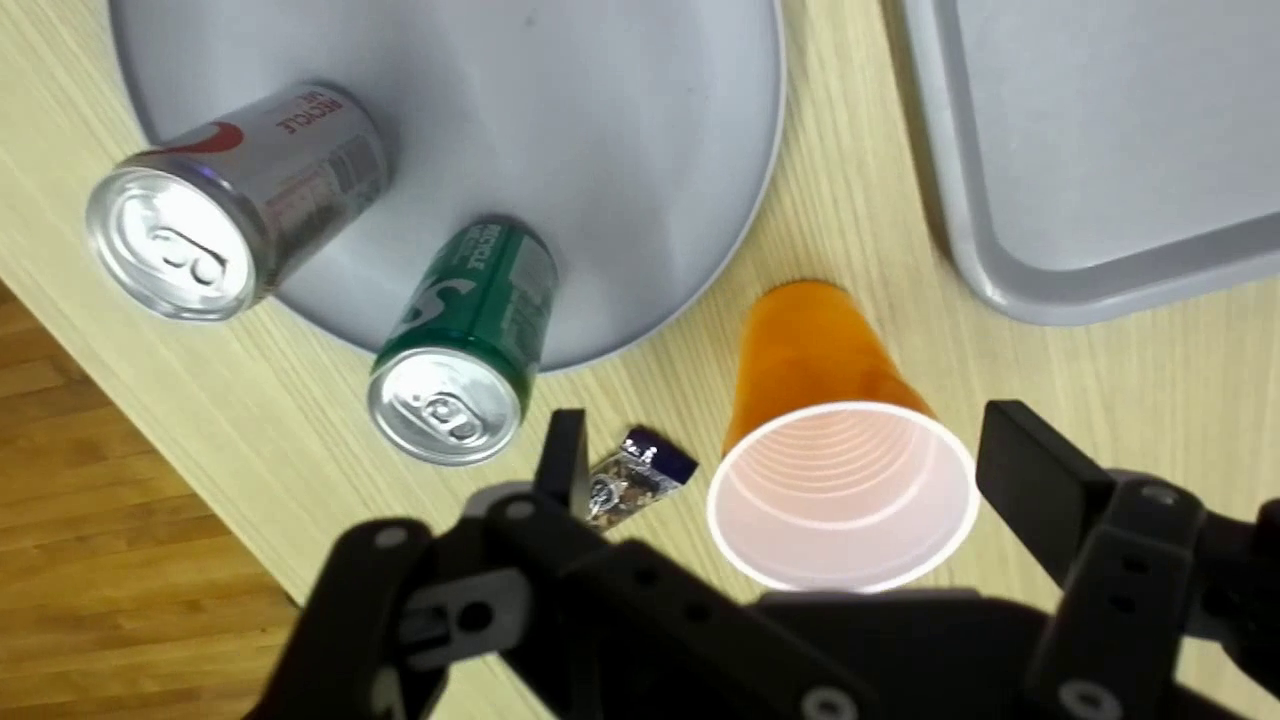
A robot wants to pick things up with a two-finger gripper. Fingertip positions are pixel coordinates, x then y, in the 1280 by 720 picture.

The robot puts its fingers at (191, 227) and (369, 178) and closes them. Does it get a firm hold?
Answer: No

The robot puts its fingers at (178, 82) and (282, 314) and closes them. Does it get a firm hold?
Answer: Yes

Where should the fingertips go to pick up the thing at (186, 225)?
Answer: [[134, 113], [310, 297]]

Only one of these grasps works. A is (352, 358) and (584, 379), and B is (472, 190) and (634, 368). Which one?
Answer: A

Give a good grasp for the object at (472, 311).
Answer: [[368, 314], [557, 399]]

